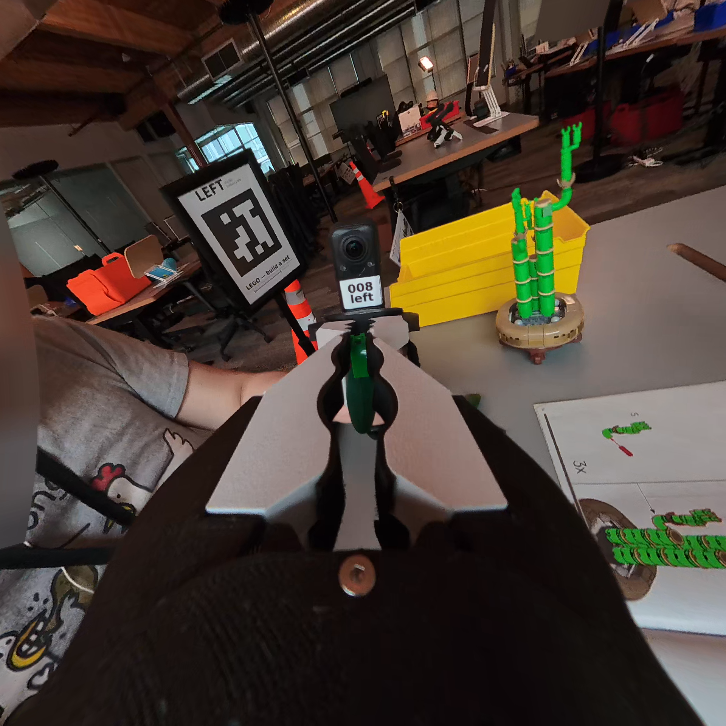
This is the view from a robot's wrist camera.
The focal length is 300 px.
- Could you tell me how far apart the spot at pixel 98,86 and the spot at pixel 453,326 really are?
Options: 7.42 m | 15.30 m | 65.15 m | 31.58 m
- 7.42 m
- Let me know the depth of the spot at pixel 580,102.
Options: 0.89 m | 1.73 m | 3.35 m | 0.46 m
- 3.35 m
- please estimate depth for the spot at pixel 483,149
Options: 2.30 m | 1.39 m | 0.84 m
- 1.39 m
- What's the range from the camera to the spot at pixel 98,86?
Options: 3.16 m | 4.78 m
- 4.78 m
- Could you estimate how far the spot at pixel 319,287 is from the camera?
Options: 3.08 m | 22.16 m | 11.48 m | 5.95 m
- 3.08 m
